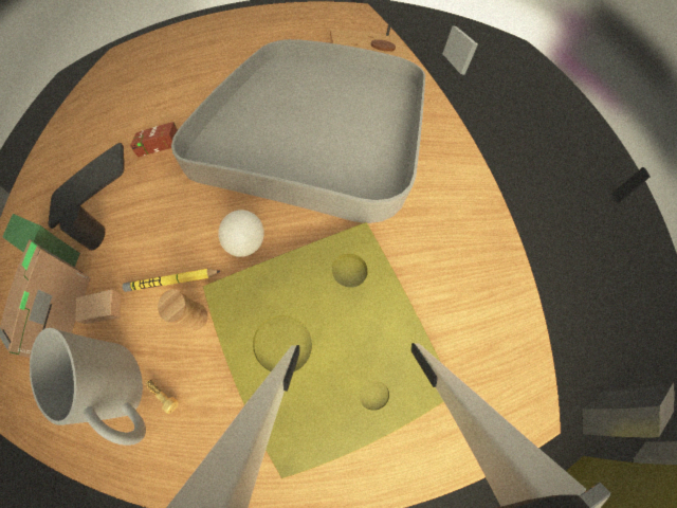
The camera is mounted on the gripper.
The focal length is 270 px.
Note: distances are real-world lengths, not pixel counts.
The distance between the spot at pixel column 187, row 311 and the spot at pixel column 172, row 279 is 5.7 cm.
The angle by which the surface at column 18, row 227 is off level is 0 degrees.
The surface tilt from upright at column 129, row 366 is 0 degrees.
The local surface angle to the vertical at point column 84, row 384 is 0 degrees.
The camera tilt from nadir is 23 degrees.
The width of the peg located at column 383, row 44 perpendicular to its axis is 4.8 cm.
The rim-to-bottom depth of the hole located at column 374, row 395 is 0.3 cm.
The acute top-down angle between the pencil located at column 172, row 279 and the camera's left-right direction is 12 degrees.
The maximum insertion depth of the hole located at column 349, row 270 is 0.8 cm.
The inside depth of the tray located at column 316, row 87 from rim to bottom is 3.2 cm.
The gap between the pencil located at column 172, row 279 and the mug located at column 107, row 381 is 5.2 cm.
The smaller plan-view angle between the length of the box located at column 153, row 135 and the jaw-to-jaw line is 9 degrees.
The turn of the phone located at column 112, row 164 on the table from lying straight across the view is 32 degrees.
